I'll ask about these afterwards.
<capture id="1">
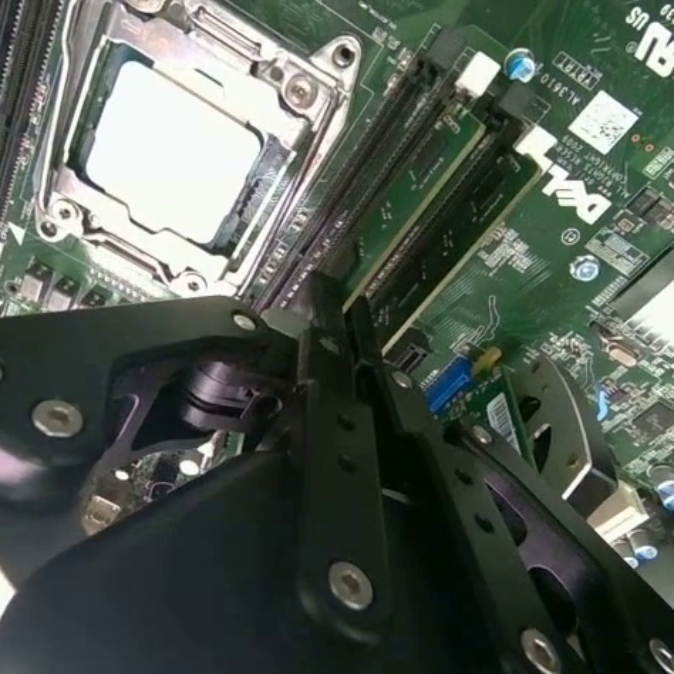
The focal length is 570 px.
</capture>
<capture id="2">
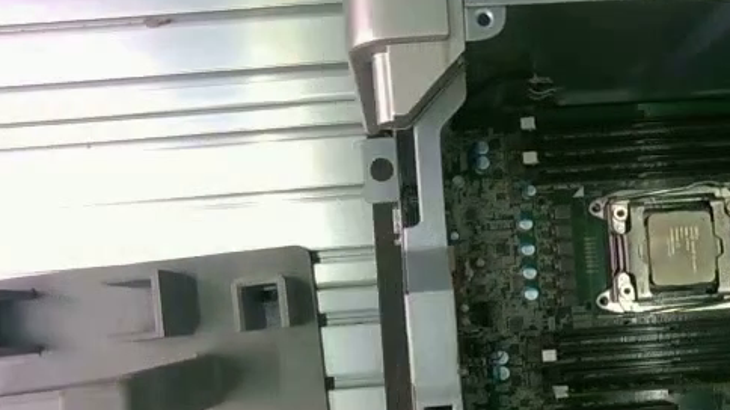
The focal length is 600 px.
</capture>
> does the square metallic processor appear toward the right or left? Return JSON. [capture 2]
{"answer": "right"}
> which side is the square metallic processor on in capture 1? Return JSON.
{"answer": "left"}
